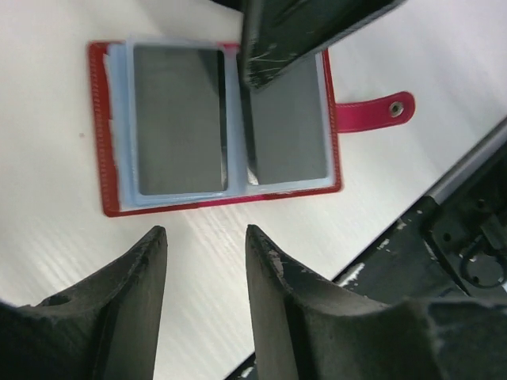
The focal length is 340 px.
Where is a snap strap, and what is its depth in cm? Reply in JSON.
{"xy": [375, 112], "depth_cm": 24.4}
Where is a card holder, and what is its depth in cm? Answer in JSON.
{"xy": [99, 134], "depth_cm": 20.0}
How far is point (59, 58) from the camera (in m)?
0.20
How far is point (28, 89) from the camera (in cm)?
19.6
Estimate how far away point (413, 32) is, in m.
0.26
